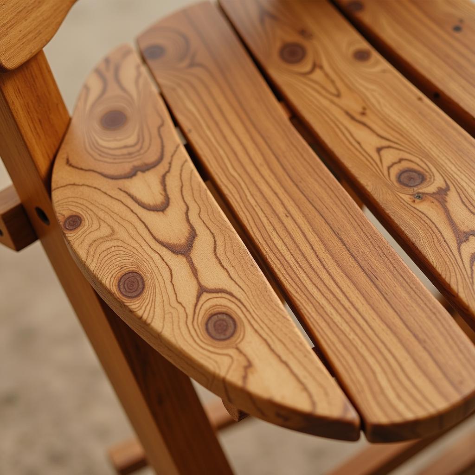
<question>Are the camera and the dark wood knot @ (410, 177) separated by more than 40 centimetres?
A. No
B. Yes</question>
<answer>B</answer>
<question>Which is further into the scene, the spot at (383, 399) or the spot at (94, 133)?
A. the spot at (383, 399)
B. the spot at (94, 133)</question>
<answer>B</answer>
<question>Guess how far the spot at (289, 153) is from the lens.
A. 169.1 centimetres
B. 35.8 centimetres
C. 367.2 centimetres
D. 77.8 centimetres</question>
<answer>D</answer>
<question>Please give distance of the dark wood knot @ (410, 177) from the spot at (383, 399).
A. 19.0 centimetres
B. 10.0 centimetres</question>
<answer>A</answer>
